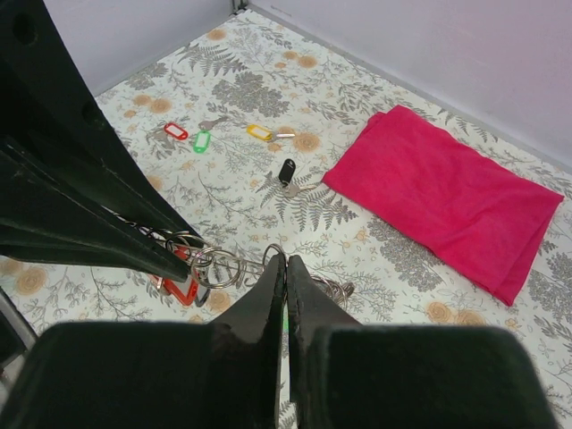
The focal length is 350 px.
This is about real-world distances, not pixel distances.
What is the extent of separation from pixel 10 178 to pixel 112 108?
2.020 ft

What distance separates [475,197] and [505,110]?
20.0 cm

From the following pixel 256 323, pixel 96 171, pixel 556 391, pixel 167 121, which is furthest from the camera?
pixel 167 121

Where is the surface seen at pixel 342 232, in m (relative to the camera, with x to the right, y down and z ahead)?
(0.077, 0.021, 0.506)

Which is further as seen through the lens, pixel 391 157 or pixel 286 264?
pixel 391 157

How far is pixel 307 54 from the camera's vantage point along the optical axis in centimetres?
72.2

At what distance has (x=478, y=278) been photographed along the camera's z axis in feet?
1.494

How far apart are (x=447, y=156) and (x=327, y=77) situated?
0.925 feet

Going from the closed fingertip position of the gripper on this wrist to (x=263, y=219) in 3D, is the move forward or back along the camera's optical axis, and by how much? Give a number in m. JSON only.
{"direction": "forward", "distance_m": 0.367}

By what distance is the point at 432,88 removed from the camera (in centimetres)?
66.2

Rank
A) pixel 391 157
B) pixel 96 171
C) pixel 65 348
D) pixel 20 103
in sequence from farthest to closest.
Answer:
1. pixel 391 157
2. pixel 96 171
3. pixel 20 103
4. pixel 65 348

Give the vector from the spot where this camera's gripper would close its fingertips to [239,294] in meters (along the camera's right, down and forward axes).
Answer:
(-0.065, 0.081, 0.308)

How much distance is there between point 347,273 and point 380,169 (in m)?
0.178

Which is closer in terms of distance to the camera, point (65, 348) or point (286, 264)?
point (65, 348)

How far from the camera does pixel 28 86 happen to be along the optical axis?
99mm

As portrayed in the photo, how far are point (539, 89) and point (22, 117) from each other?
2.195 feet

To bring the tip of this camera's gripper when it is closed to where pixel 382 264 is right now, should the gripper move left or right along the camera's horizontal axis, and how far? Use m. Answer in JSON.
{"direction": "right", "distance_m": 0.130}

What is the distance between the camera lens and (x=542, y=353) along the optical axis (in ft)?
1.384

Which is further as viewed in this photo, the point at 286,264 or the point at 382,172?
the point at 382,172

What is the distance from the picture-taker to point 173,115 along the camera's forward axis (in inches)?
24.62

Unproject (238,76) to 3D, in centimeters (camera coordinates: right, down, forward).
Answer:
(-10.0, -27.9, 68.3)

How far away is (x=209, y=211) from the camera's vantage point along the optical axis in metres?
0.522

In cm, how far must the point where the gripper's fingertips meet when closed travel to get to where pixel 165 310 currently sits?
34.9

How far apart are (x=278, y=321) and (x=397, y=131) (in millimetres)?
556

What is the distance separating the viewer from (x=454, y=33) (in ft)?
1.879

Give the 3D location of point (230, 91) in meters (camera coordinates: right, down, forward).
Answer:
(-0.112, -0.240, 0.660)

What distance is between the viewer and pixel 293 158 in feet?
1.891
